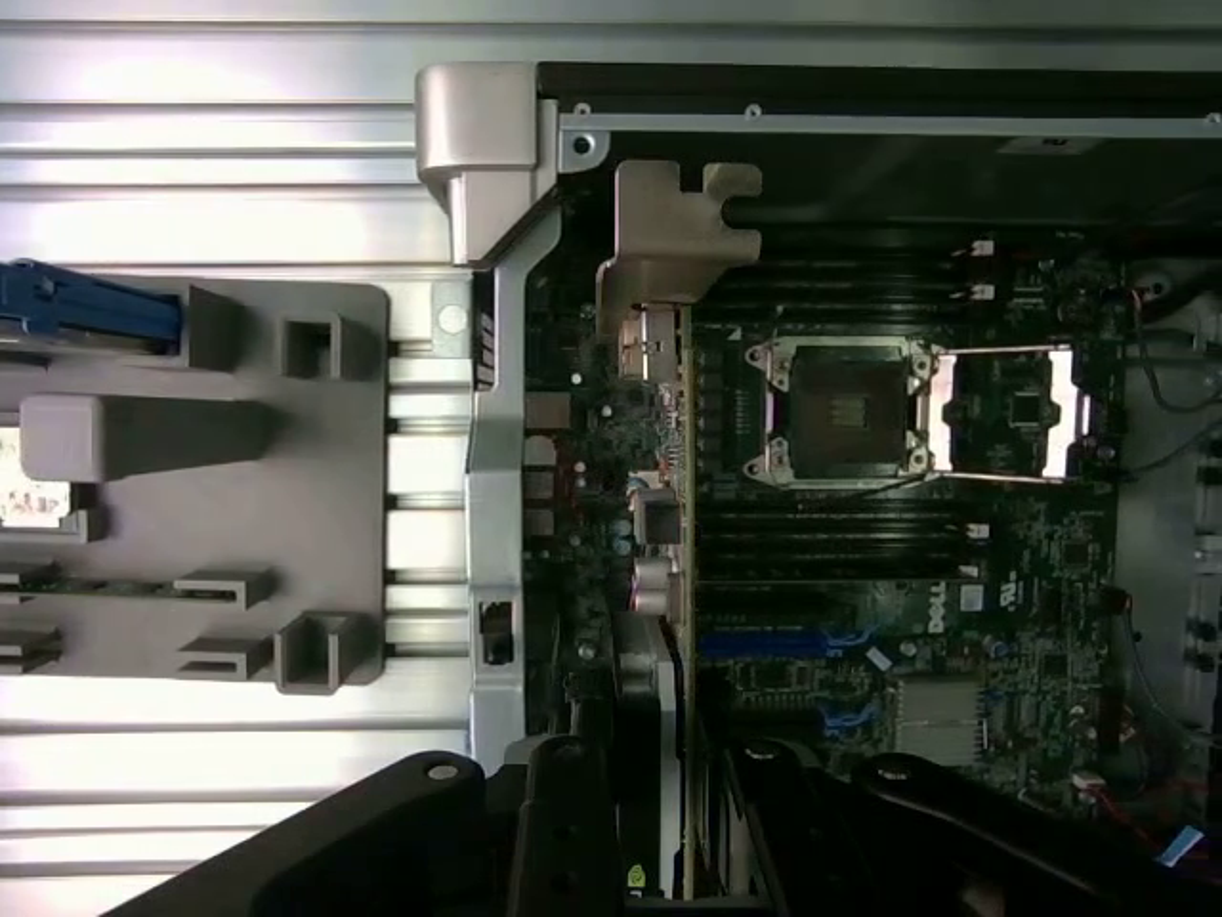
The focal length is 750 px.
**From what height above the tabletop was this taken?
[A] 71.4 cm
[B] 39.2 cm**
[B]

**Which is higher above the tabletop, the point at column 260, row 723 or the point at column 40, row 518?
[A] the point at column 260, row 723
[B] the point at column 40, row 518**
[B]

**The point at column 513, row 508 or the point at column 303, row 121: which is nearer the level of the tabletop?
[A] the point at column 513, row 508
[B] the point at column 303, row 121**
[B]

